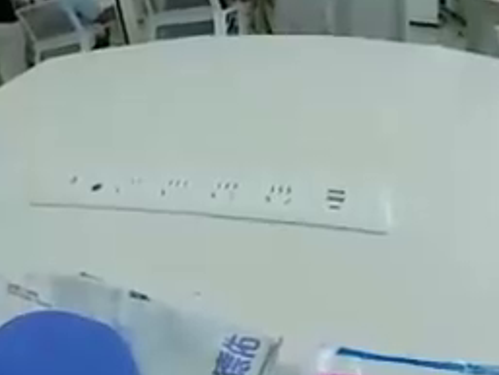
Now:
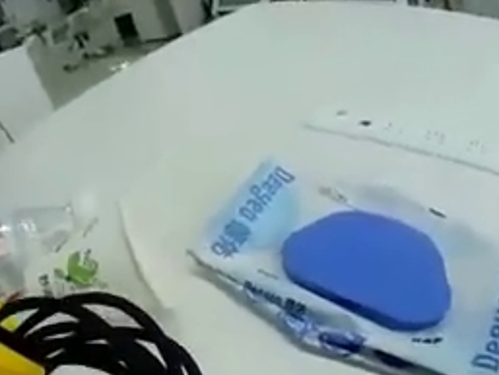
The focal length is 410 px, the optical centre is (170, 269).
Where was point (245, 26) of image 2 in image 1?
[28, 87]
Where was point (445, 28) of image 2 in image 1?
[242, 55]
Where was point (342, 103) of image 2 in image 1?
[82, 167]
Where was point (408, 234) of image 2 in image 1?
[98, 332]
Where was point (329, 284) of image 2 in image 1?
out of view
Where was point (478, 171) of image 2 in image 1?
[223, 221]
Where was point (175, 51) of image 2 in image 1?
out of view
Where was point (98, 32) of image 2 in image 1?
out of view
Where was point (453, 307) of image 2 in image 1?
out of view
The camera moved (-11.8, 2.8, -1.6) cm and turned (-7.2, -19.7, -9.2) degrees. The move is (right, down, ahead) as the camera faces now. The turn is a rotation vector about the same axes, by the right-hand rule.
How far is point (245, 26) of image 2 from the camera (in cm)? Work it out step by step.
In image 1: (28, 87)
Lens distortion: too large to triangulate
Estimated depth ≈ 72.8 cm
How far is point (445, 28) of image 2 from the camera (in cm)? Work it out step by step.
In image 1: (242, 55)
Lens distortion: too large to triangulate
Estimated depth ≈ 50.1 cm
